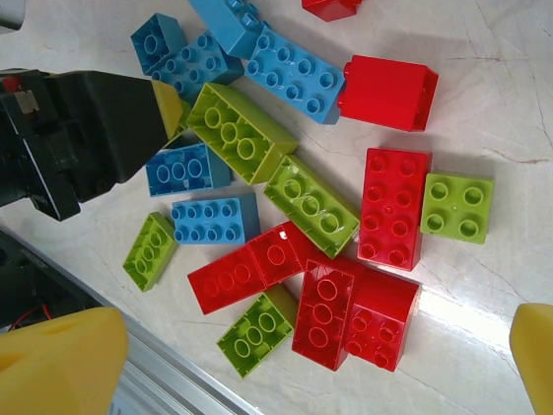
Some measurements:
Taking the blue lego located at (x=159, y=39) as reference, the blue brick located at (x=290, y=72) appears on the right side in the photo.
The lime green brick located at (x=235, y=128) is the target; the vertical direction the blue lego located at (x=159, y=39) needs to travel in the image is down.
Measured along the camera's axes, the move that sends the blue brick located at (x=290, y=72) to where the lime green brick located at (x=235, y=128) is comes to 3.3 centimetres left, 3.3 centimetres down and 0.4 centimetres forward.
